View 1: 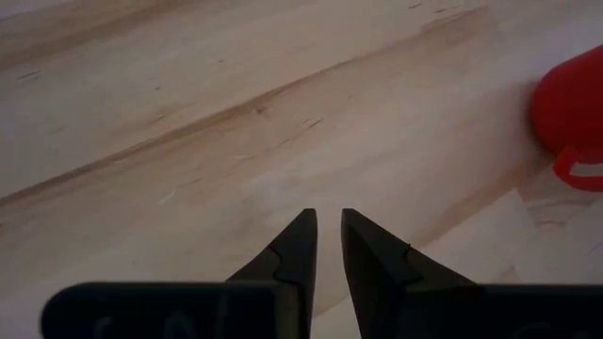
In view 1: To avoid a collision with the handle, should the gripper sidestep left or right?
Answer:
left
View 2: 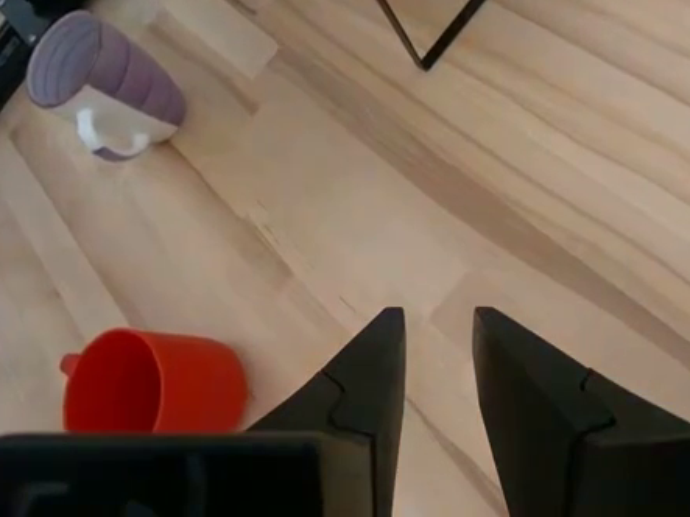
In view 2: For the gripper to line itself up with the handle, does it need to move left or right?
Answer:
left
